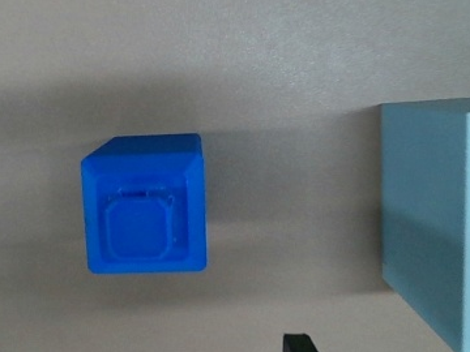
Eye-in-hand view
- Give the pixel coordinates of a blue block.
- (145, 205)
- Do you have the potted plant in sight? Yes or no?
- no
